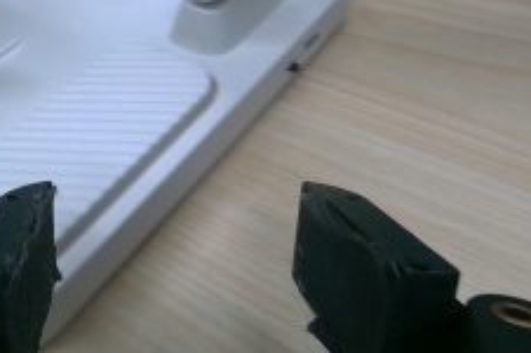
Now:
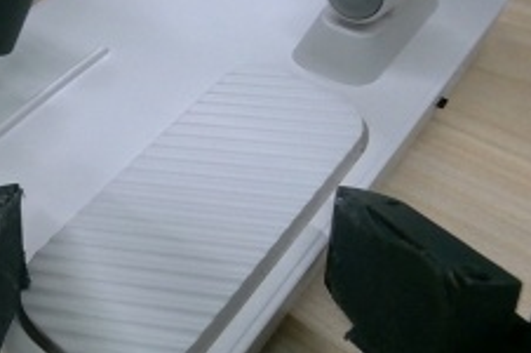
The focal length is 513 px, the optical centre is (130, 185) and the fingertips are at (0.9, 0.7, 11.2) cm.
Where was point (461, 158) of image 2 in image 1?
[318, 105]
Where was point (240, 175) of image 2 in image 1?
[102, 127]
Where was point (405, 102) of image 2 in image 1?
[252, 64]
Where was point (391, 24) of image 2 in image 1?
[238, 2]
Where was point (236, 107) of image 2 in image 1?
[108, 77]
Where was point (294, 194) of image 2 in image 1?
[143, 139]
